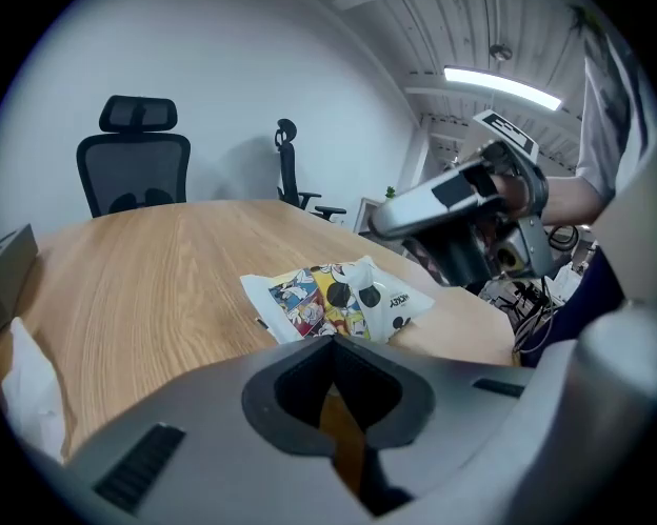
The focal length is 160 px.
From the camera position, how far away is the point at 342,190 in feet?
6.718

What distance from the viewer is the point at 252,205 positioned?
0.473m

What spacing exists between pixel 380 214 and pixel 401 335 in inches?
4.84

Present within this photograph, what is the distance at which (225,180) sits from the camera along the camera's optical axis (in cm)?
102.4

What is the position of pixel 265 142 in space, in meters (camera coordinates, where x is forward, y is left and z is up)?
(1.080, 0.522, 1.000)

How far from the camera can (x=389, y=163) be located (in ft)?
8.396

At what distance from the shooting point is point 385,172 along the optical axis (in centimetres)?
261.7

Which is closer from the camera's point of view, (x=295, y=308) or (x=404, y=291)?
(x=295, y=308)

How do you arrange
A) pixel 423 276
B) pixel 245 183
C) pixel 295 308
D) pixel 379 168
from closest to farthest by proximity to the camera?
pixel 295 308 < pixel 423 276 < pixel 245 183 < pixel 379 168

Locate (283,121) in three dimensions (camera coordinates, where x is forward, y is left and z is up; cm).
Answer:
(84.9, 30.7, 96.8)

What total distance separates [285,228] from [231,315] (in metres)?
0.253

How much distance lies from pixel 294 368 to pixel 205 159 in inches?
54.90

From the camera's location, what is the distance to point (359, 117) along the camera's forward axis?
155.7cm

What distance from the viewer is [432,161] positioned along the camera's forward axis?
3822 millimetres

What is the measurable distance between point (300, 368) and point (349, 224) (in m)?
2.599

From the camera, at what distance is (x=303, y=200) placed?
61.47 inches

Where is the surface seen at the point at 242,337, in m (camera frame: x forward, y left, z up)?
(0.112, 0.069, -0.060)

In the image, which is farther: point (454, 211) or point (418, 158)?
point (418, 158)

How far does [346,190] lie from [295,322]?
7.490ft

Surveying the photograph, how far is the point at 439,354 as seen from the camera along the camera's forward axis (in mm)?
131

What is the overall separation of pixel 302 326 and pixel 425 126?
4512mm

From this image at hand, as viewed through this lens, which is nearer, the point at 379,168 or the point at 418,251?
the point at 418,251

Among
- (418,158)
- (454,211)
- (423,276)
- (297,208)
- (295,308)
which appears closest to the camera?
(454,211)
